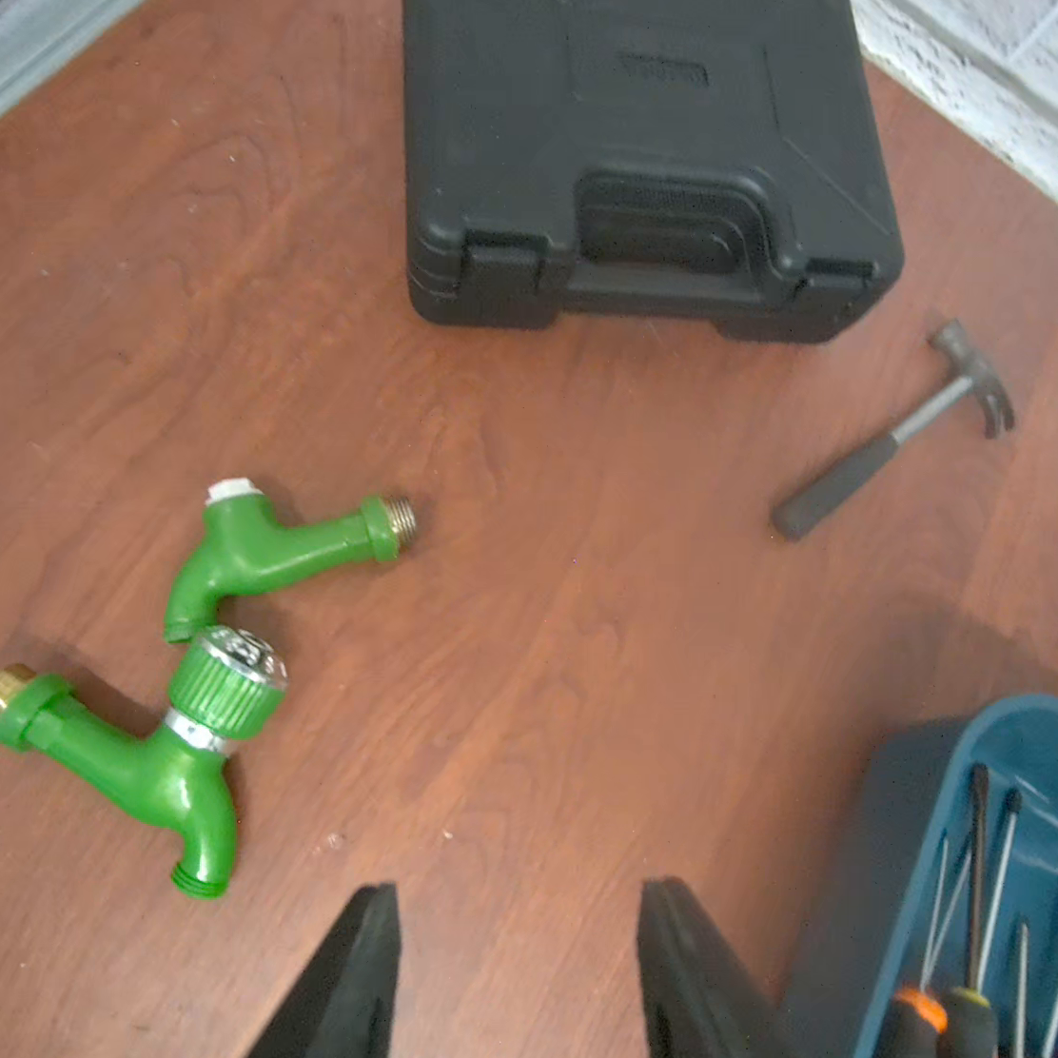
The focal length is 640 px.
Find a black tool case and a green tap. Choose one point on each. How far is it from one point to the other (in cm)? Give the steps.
Black tool case: pixel (641, 136), depth ≈ 28.9 cm
Green tap: pixel (254, 557), depth ≈ 25.8 cm
Offset in the image plane ≈ 24.0 cm
Depth offset = 28.9 - 25.8 = 3.1 cm
Straight-line distance = √(offset in the image plane² + depth offset²) = √(24.0² + 3.1²) = 24.2 cm
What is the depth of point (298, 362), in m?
0.303
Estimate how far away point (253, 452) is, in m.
0.289
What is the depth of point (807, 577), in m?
0.329
